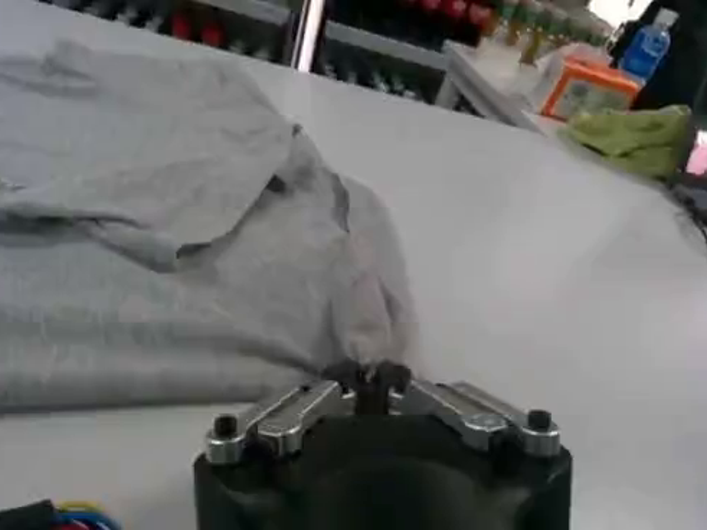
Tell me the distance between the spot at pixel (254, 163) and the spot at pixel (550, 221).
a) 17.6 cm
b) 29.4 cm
b)
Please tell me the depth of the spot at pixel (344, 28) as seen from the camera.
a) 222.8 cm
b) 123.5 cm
b)
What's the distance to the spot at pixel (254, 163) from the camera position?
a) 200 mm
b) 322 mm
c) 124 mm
b)
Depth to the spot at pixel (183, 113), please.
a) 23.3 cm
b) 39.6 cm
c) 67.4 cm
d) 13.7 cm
b)
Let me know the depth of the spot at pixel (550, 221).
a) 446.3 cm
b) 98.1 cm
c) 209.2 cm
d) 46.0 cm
d)
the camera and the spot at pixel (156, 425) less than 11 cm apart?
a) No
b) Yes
a)
